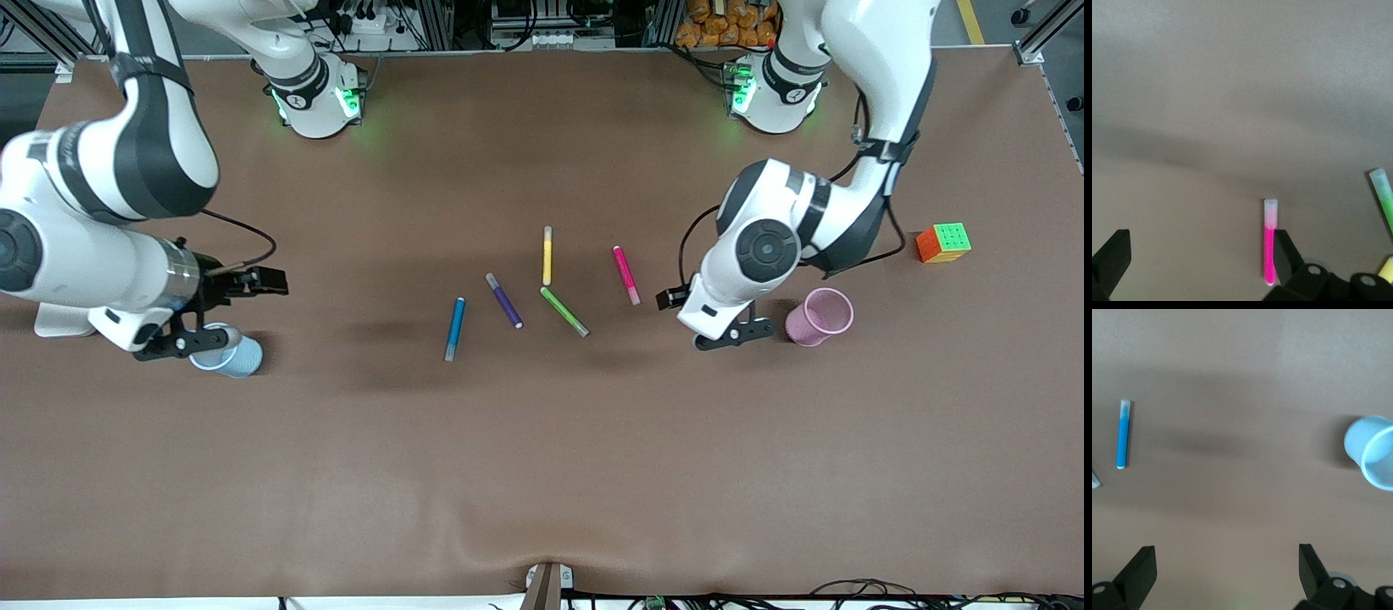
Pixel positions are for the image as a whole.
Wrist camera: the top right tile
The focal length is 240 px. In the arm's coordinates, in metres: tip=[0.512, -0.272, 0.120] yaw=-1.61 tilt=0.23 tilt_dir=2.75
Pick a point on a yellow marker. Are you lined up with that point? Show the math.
Yellow marker: at (1391, 270)
Spot straight below the gripper: (1217, 172)
Offset right in the image ≈ 0.222 m
Offset up in the image ≈ -0.132 m
Image right, in the arm's axes = (cos(yaw), sin(yaw)) = (cos(-1.61), sin(-1.61)) = (-0.039, -0.999)
Image up, in the arm's axes = (-sin(yaw), cos(yaw)) = (0.999, -0.039)
Move = offset right × image right + offset up × image up = 0.222 × (-0.039, -0.999) + (-0.132) × (0.999, -0.039) = (-0.141, -0.217) m
Target = tip + move = (0.512, -0.272) + (-0.141, -0.217) = (0.371, -0.489) m
Length of the move = √((-0.141)² + (-0.217)²) = 0.259 m
Lined up (within 0.02 m)? 0.259 ≥ 0.02, so no
